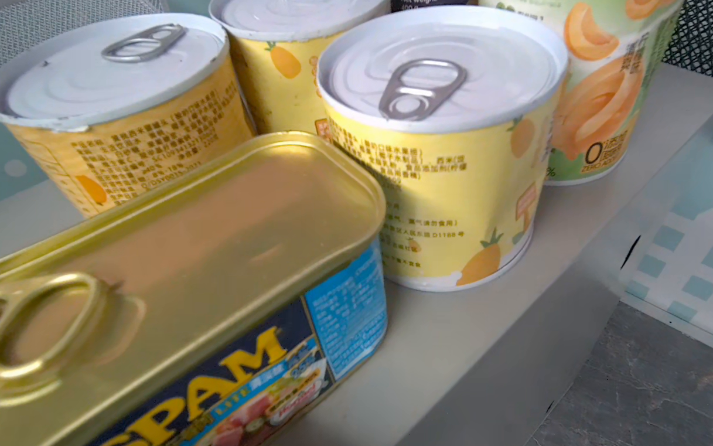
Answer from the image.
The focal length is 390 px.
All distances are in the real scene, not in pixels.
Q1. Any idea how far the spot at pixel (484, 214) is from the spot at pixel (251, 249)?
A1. 6.5 centimeters.

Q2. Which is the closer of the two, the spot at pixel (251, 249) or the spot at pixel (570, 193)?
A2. The spot at pixel (251, 249).

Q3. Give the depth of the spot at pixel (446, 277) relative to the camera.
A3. 13.1 centimeters.

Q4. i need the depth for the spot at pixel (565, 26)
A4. 12.6 centimeters.

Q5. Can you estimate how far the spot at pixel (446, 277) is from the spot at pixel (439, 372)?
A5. 3.0 centimeters.

